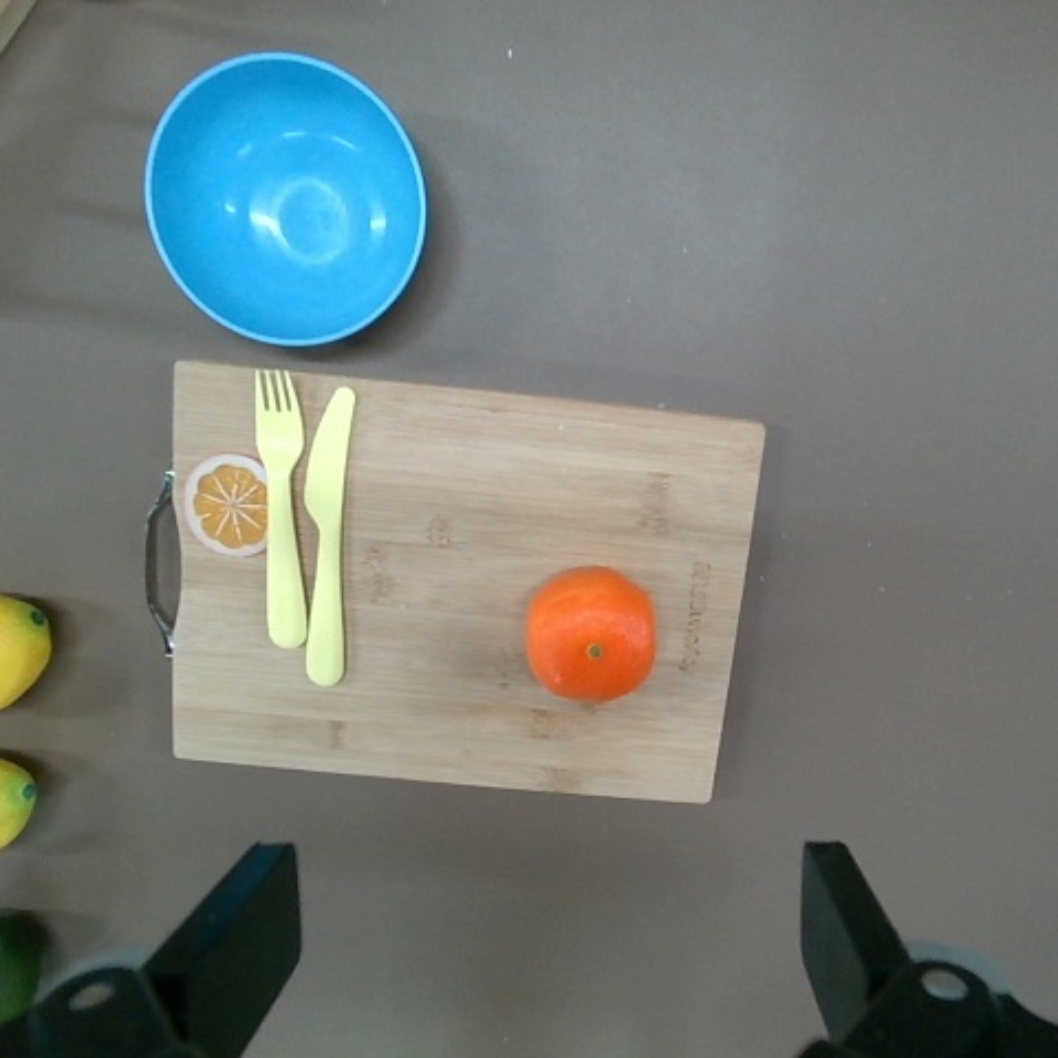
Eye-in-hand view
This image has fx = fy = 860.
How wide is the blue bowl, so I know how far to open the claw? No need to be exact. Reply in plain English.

Around 13 cm, I'd say.

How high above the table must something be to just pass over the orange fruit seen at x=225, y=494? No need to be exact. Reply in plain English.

It reaches 2 cm.

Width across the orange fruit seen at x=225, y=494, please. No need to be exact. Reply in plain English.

Looks like 4 cm.

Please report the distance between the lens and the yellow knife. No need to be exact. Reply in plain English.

Its depth is about 48 cm.

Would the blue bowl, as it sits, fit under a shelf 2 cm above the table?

no

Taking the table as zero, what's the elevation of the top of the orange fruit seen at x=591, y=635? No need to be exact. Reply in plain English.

Its top is 7 cm up.

